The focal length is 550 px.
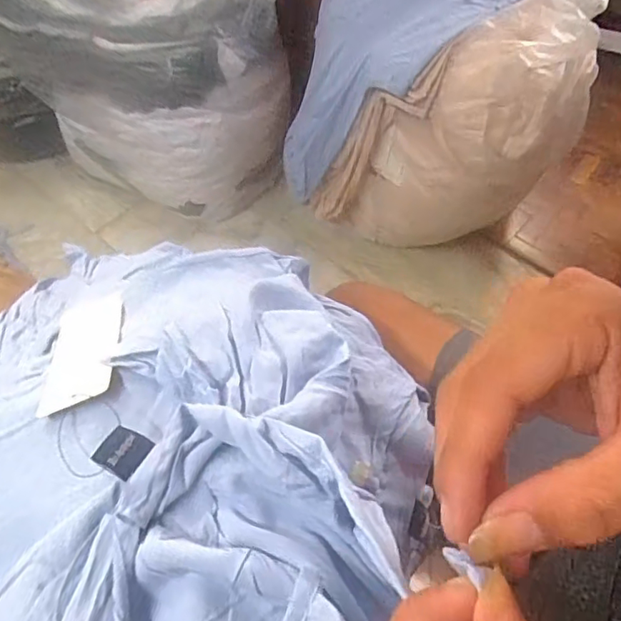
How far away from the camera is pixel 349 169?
109.3 centimetres

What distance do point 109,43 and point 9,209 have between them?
0.557 m

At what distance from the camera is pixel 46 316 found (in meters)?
0.475

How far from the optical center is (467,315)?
47.07 inches

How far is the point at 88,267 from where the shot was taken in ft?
1.734

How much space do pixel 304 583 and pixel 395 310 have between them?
34.2 cm

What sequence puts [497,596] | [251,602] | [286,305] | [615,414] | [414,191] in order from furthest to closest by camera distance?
[414,191]
[286,305]
[251,602]
[615,414]
[497,596]

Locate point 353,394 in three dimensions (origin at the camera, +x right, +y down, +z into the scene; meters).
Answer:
(0.032, 0.060, 0.413)

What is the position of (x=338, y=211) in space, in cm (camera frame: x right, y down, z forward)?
(6.2, -21.7, 117.9)

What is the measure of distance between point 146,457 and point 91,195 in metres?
1.197

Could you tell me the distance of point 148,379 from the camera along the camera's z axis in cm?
36.0

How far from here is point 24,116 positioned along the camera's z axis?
4.158 feet

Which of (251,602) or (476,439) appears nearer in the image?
(476,439)

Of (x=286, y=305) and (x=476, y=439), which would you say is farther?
(x=286, y=305)

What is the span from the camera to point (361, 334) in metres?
0.474

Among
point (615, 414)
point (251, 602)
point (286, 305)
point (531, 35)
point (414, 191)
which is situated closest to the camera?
point (615, 414)

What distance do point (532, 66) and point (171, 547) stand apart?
880 mm

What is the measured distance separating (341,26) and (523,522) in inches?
40.06

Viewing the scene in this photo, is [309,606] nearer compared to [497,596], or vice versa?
[497,596]

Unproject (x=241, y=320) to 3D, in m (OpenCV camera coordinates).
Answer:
(-0.046, 0.006, 0.374)

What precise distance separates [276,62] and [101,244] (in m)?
0.568

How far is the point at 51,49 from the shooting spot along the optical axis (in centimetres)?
97.4

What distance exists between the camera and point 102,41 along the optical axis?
973 millimetres
